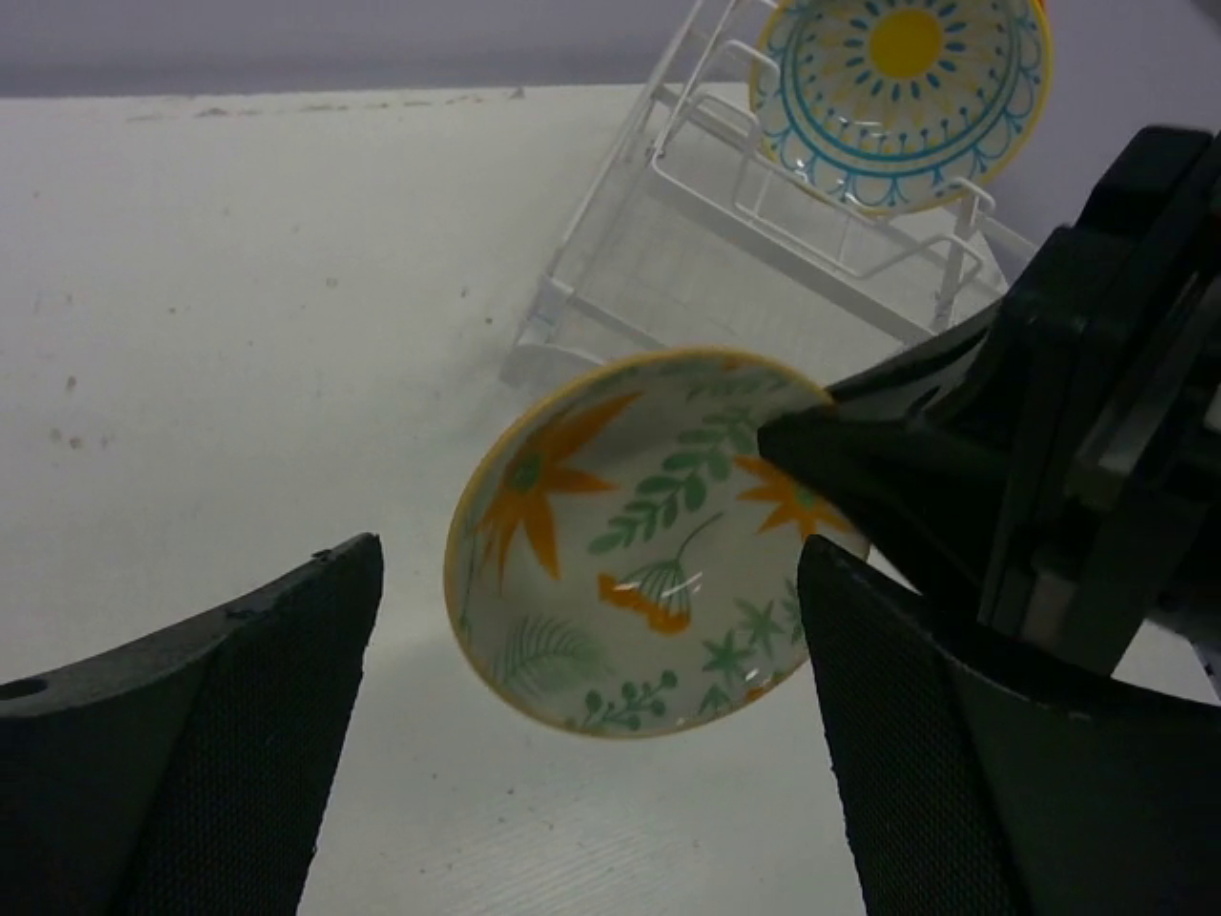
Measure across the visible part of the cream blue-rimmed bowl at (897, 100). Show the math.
True size ≈ 12.1 cm
Edge pixels: (752, 106), (1040, 106)
Size in the image = 1040 − 752 = 288 px
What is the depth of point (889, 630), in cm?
9.8
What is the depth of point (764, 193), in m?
0.67
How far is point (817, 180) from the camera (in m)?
0.37
